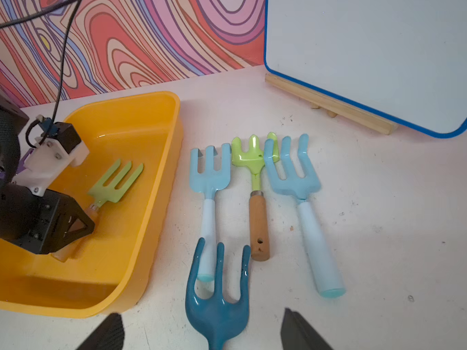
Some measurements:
Prompt: How far are the fingers' ends from the wooden stand seen at [336, 107] in m?
Response: 0.36 metres

Prompt: distance from fingertips to the blue hand rake seen at [295, 186] in m?
Response: 0.26 metres

Prompt: To point the jaws dead-on at the whiteboard seen at [413, 53], how much should they move horizontally and vertically in the end effector's frame in m?
Response: 0.22 metres to the right, 0.10 metres up

Prompt: if the hand moves 0.3 metres straight ahead, does it still fall short of the whiteboard seen at [413, 53]
Answer yes or no.
Response: No

